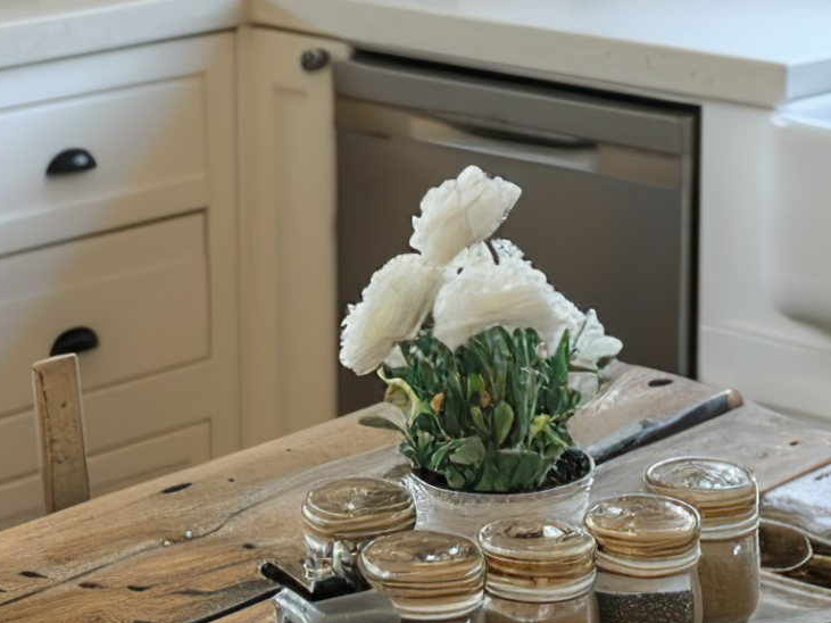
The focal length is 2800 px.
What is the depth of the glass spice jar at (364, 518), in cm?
185.9
